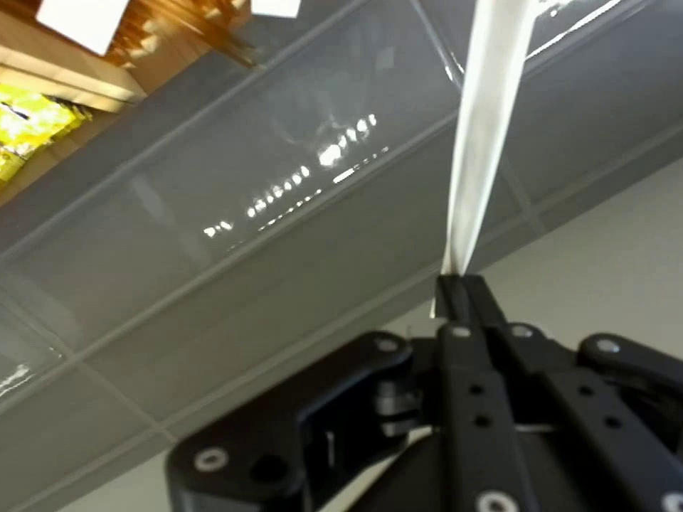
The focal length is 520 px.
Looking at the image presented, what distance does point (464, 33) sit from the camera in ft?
1.19

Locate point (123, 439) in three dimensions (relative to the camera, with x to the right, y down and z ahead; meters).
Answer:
(-0.218, 0.184, 0.533)

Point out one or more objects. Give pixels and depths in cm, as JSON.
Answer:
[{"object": "strip", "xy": [487, 127], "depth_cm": 14.1}]

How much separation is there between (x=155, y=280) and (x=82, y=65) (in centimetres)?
23.9

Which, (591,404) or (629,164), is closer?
(591,404)

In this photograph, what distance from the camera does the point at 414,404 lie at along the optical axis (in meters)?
0.12

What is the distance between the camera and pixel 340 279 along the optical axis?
1.483 feet

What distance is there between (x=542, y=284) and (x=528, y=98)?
14.4cm

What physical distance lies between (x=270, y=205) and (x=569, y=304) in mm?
242

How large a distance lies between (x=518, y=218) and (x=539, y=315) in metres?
0.08

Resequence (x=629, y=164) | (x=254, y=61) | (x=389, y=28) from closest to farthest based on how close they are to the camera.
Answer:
(x=254, y=61)
(x=389, y=28)
(x=629, y=164)

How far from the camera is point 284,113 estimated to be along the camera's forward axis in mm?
383

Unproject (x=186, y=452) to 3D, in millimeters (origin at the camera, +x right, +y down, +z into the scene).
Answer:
(-26, 33, 87)

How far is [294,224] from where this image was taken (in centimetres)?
42.6

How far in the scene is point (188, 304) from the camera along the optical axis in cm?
45.9

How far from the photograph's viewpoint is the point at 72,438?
530mm

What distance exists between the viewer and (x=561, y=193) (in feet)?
1.38

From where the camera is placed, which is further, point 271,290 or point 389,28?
point 271,290
